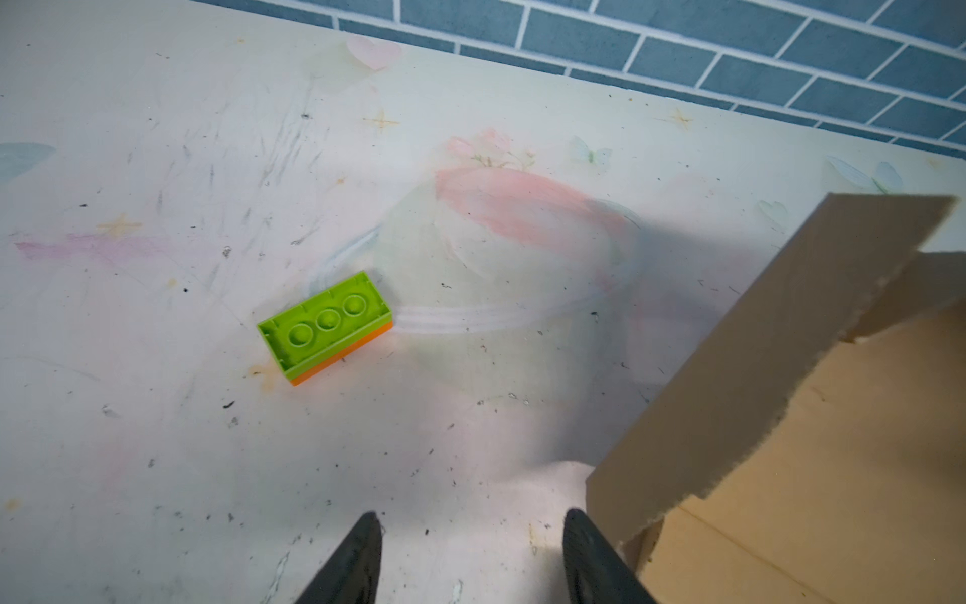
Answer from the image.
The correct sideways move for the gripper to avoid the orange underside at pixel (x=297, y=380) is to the right.
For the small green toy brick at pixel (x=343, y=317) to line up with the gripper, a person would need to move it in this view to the right.
